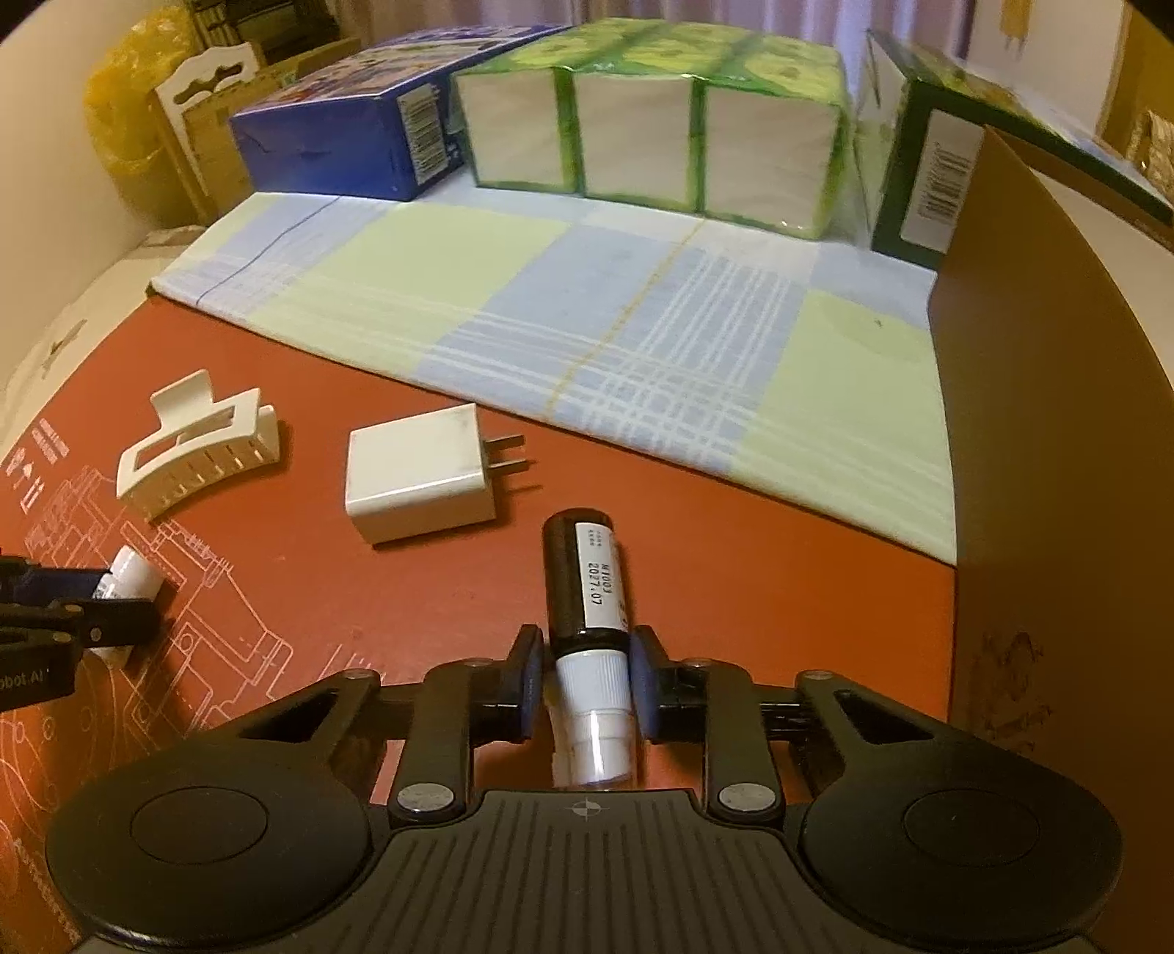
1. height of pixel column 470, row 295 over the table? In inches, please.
0.0 inches.
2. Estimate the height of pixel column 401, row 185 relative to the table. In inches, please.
0.8 inches.
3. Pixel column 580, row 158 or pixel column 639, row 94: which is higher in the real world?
Pixel column 639, row 94.
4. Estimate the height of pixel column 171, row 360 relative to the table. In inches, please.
0.0 inches.
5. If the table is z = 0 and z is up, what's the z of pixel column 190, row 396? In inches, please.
1.2 inches.
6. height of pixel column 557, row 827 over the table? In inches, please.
4.1 inches.
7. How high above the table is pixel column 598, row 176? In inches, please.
0.9 inches.
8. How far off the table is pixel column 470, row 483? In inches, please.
0.9 inches.
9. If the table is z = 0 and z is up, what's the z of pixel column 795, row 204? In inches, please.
1.2 inches.
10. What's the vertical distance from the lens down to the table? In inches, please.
6.6 inches.
